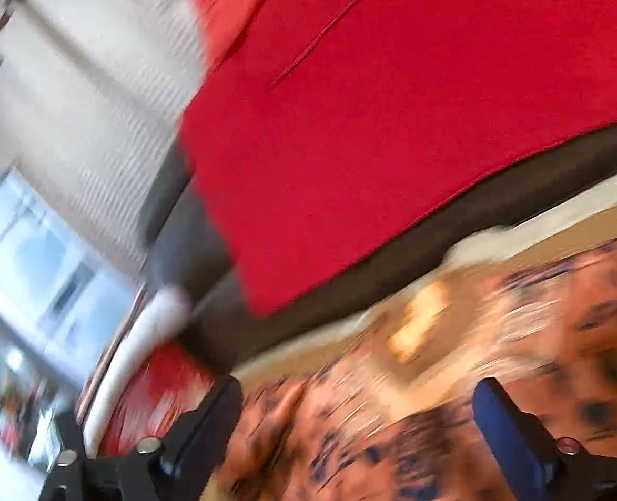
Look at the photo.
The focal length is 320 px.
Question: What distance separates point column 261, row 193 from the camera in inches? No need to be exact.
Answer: approx. 21 inches

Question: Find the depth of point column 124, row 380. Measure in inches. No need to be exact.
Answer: approx. 22 inches

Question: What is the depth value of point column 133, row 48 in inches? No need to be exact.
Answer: approx. 28 inches

